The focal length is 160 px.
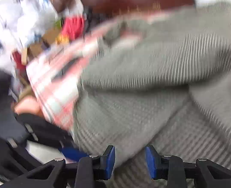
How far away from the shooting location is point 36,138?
183 millimetres

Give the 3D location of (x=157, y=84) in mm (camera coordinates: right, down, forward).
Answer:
(57, -14, 217)

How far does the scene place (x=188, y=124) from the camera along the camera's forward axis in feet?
0.555

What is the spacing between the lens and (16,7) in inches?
68.97

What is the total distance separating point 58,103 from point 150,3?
1.962 feet

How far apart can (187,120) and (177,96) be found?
0.044 meters

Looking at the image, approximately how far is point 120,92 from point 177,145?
139mm

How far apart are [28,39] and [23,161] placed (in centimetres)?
152.7

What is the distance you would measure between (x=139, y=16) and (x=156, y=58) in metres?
0.580

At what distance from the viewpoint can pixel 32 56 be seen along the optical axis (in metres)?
1.320

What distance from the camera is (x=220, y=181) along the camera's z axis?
2.05 inches

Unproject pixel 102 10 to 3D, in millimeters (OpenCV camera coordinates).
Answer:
(-97, -556, 958)

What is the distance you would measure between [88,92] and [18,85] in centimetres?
233.8

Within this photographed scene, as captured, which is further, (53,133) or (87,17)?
(87,17)

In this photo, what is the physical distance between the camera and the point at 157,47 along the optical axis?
245mm

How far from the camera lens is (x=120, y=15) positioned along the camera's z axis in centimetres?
87.2

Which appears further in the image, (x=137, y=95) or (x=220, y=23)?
(x=220, y=23)

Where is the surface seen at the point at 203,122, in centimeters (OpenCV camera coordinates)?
(9.9, 3.0, 16.1)

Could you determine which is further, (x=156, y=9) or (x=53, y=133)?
(x=156, y=9)

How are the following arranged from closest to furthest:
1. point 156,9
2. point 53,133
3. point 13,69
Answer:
point 53,133 < point 156,9 < point 13,69

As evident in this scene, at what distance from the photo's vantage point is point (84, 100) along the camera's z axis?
12.39 inches

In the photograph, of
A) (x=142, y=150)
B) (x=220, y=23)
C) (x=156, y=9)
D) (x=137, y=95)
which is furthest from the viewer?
(x=156, y=9)

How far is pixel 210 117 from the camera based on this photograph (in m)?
0.155
